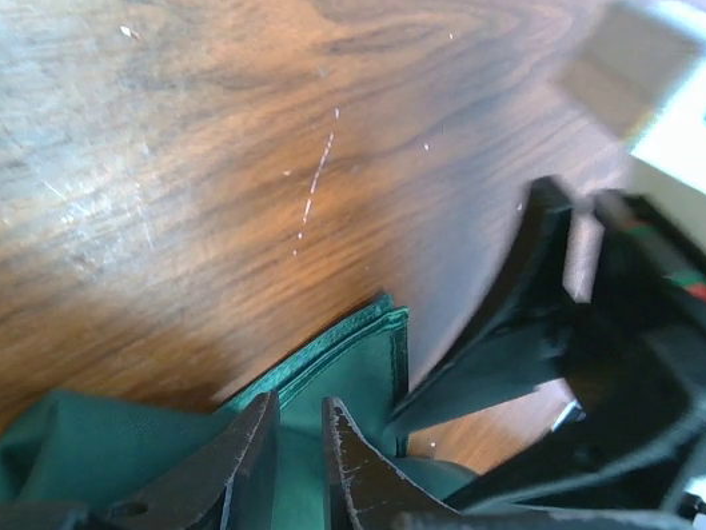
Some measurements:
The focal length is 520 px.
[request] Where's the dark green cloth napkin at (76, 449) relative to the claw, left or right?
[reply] For the dark green cloth napkin at (76, 449), it's left.
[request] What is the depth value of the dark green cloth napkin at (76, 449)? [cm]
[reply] The camera is 11.4 cm from the dark green cloth napkin at (76, 449).
